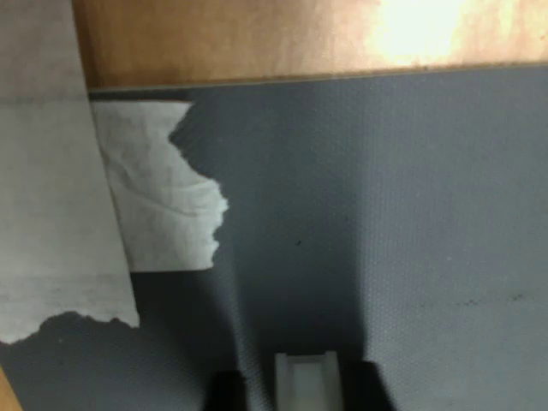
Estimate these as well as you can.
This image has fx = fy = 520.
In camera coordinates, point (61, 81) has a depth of 2.8 in.
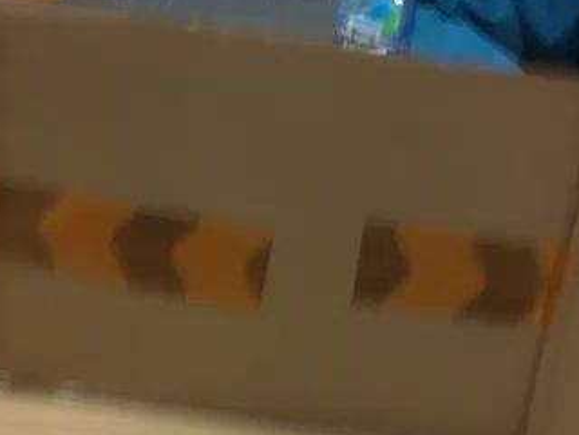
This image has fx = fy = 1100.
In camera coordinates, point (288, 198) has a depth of 22.8 in.
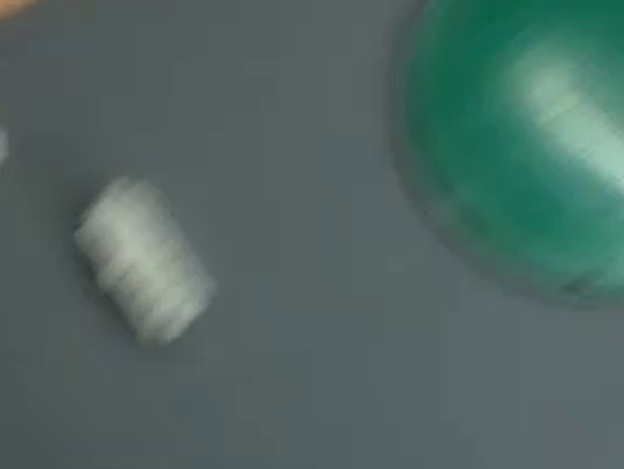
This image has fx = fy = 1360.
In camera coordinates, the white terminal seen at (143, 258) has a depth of 10.9 in.
